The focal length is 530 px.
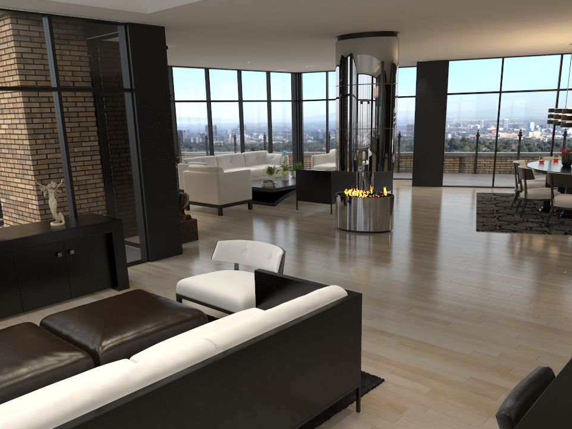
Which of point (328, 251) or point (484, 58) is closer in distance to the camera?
point (328, 251)

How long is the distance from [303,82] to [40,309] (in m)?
10.6

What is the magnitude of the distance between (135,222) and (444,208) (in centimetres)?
566

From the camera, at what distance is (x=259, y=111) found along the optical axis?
13307mm

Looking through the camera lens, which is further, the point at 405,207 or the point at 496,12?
the point at 405,207

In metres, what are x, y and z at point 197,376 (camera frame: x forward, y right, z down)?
(2.07, -0.36, 0.65)

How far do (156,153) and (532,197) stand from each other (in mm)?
5782

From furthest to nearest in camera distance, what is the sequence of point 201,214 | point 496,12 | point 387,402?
point 201,214
point 496,12
point 387,402

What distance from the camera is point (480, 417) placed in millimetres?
2981

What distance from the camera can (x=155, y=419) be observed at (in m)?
1.94

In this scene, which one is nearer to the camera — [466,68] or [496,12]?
[496,12]

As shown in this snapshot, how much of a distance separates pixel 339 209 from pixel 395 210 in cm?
193

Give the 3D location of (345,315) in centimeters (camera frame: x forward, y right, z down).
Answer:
(283, 32, 55)

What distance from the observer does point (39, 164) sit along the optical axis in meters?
5.46

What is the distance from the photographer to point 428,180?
12.3 m

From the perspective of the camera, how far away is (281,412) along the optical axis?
2.51 meters

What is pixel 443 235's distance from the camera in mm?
7510

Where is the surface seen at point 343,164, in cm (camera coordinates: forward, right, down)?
(773, 83, -72)

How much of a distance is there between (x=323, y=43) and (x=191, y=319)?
6.01 m

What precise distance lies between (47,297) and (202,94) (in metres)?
7.84

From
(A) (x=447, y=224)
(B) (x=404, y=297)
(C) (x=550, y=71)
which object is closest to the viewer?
(B) (x=404, y=297)

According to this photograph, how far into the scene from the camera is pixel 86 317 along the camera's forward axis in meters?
3.39

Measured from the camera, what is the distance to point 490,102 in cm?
1164
